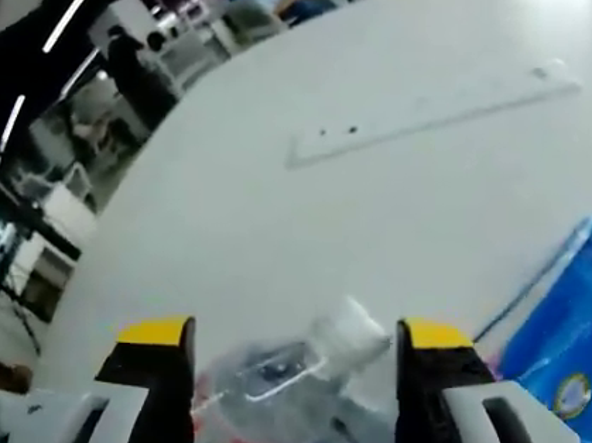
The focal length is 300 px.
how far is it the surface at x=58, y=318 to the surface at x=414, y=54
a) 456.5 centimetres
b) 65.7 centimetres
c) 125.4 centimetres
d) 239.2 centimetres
b
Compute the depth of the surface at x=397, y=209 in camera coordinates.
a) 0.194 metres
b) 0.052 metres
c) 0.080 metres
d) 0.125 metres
a
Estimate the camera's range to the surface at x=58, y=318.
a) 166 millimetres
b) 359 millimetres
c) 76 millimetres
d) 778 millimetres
b
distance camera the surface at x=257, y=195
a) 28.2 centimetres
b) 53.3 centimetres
a
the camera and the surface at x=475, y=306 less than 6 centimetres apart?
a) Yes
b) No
b
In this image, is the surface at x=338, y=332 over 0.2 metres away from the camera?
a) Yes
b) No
b
